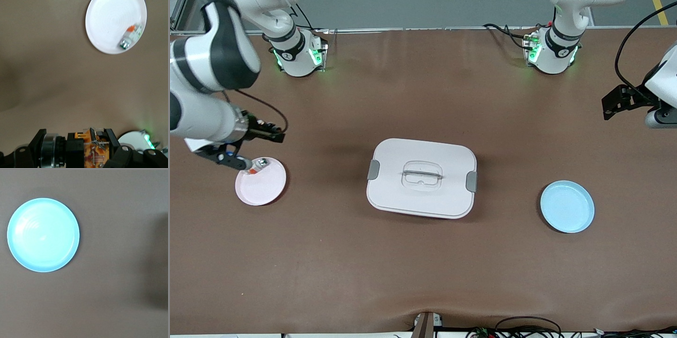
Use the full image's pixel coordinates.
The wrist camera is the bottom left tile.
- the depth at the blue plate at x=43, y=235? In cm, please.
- 58.1 centimetres
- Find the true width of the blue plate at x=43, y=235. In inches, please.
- 7.4 inches
